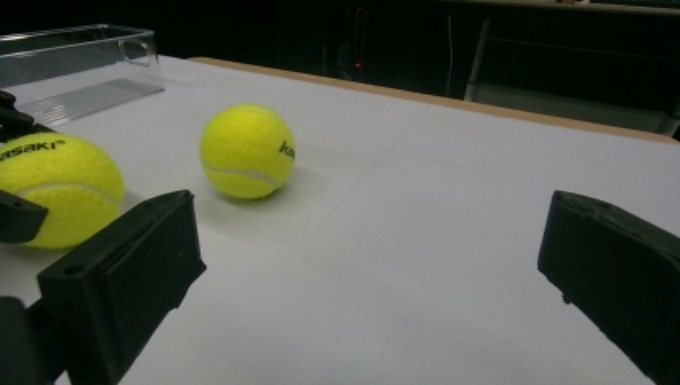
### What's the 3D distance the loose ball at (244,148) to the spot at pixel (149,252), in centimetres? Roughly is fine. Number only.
15

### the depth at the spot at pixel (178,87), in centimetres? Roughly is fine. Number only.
47

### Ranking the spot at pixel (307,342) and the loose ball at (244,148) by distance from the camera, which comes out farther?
loose ball at (244,148)

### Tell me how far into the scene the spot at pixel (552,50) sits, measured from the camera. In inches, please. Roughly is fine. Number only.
53

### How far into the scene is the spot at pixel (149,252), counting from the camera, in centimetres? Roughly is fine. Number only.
7

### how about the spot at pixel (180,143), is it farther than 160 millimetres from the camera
Yep

